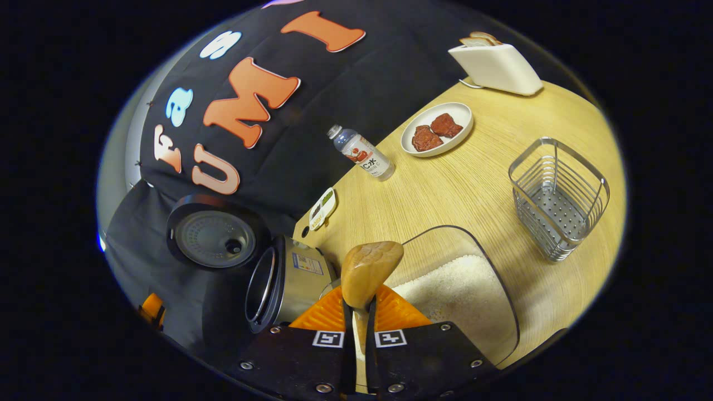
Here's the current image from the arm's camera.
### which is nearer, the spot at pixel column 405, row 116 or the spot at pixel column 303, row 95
the spot at pixel column 303, row 95

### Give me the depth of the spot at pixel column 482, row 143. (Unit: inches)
10.0 in

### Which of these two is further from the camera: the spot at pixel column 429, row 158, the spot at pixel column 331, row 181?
the spot at pixel column 331, row 181

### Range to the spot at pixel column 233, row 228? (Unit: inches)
11.7 in

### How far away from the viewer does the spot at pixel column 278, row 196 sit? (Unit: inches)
30.0 in

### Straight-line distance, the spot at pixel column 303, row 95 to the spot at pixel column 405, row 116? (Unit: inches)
14.3 in

